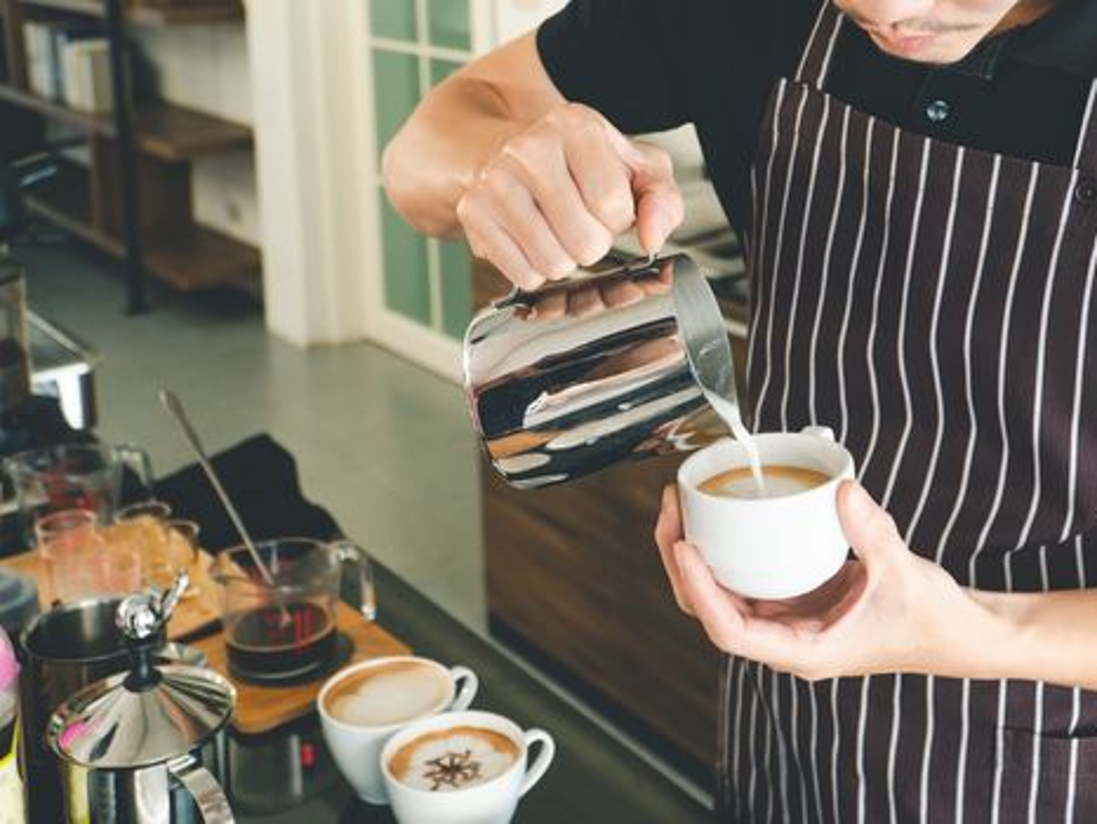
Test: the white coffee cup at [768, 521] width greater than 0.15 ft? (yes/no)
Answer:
yes
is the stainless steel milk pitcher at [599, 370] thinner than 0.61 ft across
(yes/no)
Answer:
yes
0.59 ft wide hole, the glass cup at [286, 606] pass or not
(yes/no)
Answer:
yes
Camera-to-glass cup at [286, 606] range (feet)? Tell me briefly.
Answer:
About 4.3 ft.
